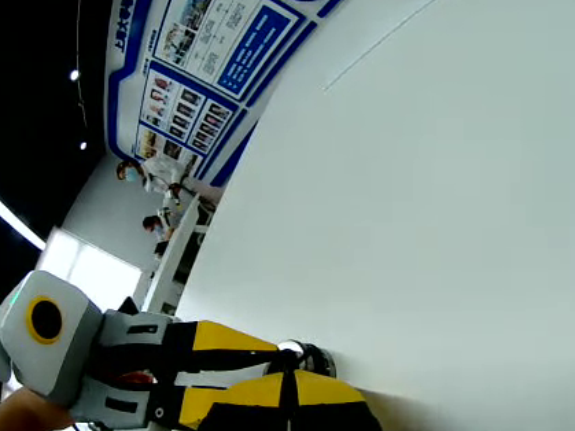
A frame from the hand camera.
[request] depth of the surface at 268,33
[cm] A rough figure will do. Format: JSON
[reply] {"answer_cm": 195}
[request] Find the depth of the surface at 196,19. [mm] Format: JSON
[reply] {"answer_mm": 1900}
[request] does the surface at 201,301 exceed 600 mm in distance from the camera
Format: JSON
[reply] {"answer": false}
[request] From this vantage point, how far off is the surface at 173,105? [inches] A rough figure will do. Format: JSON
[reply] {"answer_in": 111}
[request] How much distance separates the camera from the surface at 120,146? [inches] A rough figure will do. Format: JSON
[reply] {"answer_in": 144}
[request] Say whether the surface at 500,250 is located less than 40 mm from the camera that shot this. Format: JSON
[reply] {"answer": false}
